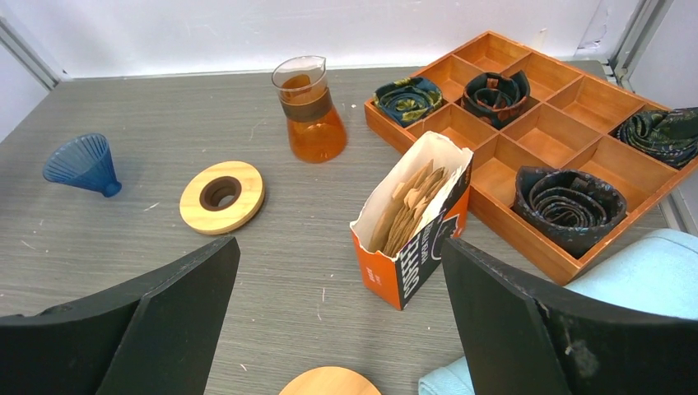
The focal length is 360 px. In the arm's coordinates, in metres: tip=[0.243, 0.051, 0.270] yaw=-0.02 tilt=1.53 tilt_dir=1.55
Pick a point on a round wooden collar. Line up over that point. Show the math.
Round wooden collar: at (231, 180)
Where the gripper would land: (383, 378)
Gap right in the image ≈ -0.194 m
Gap up in the image ≈ 0.258 m
Image right, in the arm's axes = (cos(yaw), sin(yaw)) = (cos(-0.02), sin(-0.02)) = (1.000, -0.020)
Image up, in the arm's axes = (-sin(yaw), cos(yaw)) = (0.020, 1.000)
Move = gap right × image right + gap up × image up = -0.194 × (1.000, -0.020) + 0.258 × (0.020, 1.000) = (-0.189, 0.262) m
New position = tip + move = (0.243, 0.051) + (-0.189, 0.262) = (0.054, 0.313) m
Length of the move = √((-0.189)² + 0.262²) = 0.323 m
Lined up to begin with (within 0.02 m)? 0.323 ≥ 0.02, so no
